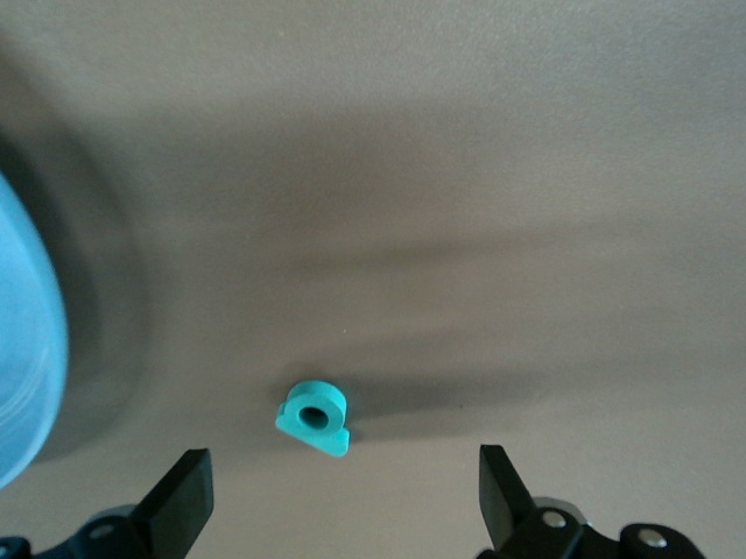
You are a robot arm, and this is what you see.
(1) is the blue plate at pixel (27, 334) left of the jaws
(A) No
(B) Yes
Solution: (B) Yes
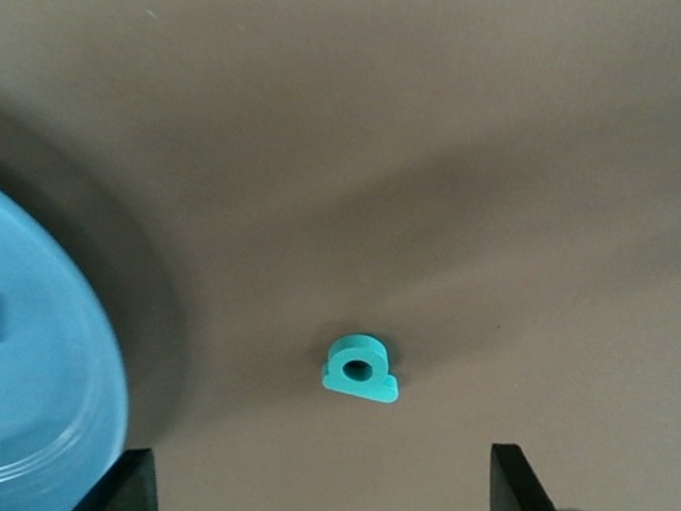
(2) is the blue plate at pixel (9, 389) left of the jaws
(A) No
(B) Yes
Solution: (B) Yes
